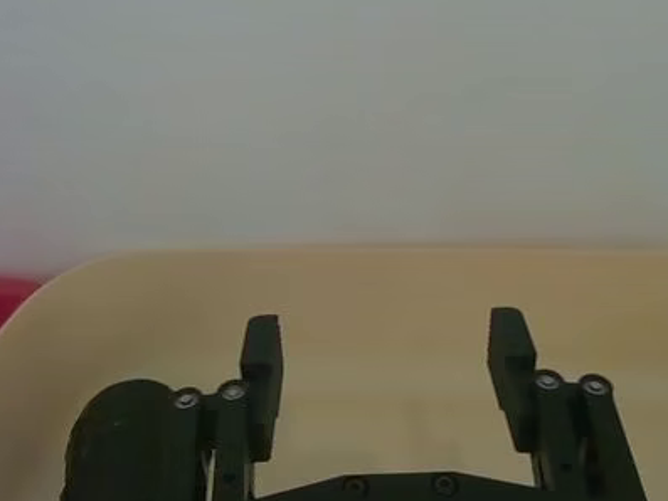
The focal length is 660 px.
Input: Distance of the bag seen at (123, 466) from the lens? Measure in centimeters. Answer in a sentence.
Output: Looking through the camera, the bag seen at (123, 466) is about 28.5 centimeters away.
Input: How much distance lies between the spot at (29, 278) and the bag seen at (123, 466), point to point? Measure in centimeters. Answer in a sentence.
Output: A straight line from the spot at (29, 278) to the bag seen at (123, 466) would be 15.0 centimeters long.
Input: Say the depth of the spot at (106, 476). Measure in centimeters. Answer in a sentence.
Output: From the lens, the spot at (106, 476) is about 28.3 centimeters away.
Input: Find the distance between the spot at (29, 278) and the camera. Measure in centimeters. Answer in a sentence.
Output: The spot at (29, 278) lies at roughly 38.4 centimeters from the camera.
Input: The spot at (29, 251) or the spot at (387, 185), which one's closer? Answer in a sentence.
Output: Depth-wise, of the spot at (387, 185) and the spot at (29, 251), the nearer is the spot at (387, 185).
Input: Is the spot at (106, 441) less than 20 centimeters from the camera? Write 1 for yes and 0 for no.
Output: 0
